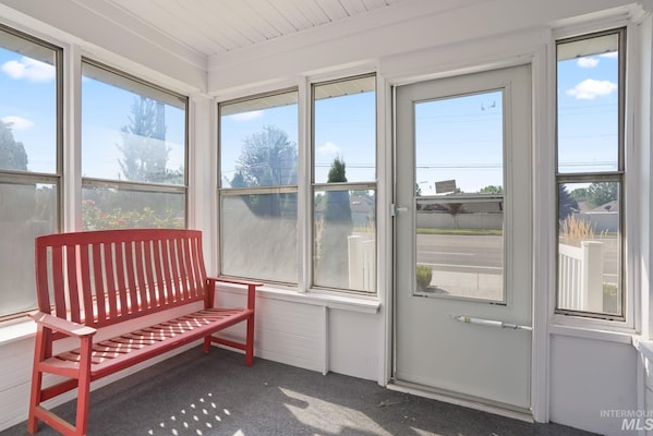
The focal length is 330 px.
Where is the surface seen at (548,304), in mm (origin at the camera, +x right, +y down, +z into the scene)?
(1387, 540, 2035)

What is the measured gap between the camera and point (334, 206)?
281 cm

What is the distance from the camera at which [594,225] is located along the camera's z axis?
203 centimetres

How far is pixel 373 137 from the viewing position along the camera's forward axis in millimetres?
2652

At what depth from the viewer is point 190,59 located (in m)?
3.04

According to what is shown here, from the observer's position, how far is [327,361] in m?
2.68

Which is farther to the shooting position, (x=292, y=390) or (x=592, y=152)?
(x=292, y=390)

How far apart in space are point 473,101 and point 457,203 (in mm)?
722

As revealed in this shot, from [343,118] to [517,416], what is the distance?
8.05ft

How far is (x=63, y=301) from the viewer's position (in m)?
2.03

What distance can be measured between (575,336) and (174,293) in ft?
9.29

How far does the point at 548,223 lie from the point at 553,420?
1.21m

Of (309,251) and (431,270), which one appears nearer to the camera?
(431,270)

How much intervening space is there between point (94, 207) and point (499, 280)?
303 cm

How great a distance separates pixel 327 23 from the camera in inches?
102

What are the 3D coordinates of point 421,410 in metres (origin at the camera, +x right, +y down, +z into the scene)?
(0.63, 1.27, 2.17)

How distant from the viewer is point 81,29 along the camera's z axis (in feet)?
7.41

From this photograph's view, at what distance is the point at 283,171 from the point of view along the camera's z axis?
3016mm

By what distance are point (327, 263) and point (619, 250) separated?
1.99m

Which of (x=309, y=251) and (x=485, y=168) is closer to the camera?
(x=485, y=168)

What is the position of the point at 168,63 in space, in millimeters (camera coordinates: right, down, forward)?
(-1368, -1337, 2855)
